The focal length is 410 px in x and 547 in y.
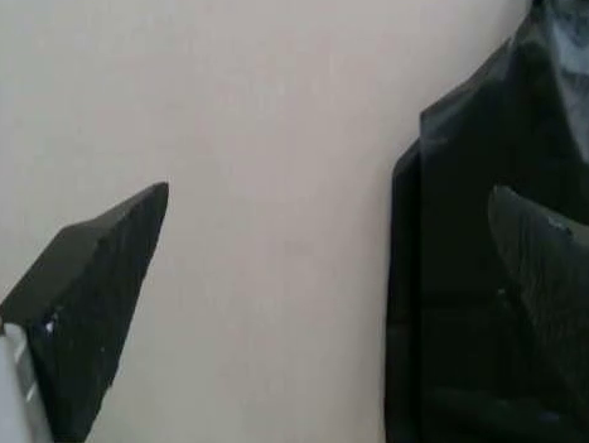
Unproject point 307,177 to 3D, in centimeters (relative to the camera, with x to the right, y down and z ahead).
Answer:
(1.3, -3.6, 43.6)

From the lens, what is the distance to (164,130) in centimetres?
42.3

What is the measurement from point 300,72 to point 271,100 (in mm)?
36

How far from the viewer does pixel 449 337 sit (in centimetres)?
43.2

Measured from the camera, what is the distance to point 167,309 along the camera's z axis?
1.553ft

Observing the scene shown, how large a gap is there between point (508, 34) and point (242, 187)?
0.295m

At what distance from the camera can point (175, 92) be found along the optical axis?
0.413 meters

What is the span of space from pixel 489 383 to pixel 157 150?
1.289 ft

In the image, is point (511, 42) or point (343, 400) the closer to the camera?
point (511, 42)

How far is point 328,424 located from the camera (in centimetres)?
51.4

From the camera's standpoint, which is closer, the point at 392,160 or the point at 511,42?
the point at 511,42

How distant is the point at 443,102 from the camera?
1.252 feet

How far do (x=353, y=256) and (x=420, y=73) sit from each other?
0.162m

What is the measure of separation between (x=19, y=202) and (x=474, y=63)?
1.621 feet

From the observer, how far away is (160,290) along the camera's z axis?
0.467 meters

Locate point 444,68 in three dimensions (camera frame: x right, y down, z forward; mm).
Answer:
(152, -116, 409)

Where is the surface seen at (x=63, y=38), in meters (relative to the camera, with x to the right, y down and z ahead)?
(-0.230, -0.137, 0.398)

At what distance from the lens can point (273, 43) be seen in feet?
1.317

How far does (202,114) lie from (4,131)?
210mm

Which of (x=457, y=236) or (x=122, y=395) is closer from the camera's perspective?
(x=457, y=236)

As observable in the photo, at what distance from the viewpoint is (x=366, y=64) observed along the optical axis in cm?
40.7
